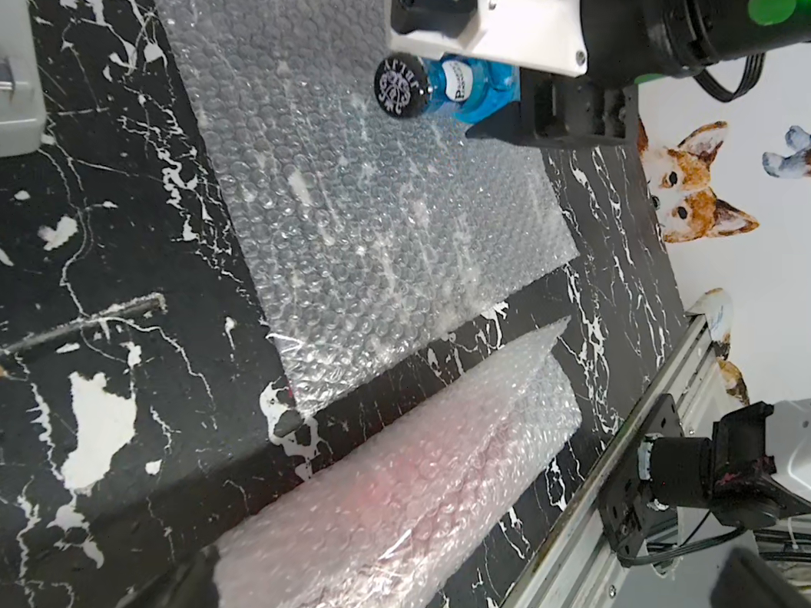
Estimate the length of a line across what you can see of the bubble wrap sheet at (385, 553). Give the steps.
Actual span ≈ 7.5 cm
Opposite edges: (302, 484), (433, 593)
Apparent span = √((433 - 302)² + (593 - 484)²) = 170 px
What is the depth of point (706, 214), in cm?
72.4
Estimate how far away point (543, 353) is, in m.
0.325
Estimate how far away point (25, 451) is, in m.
0.186
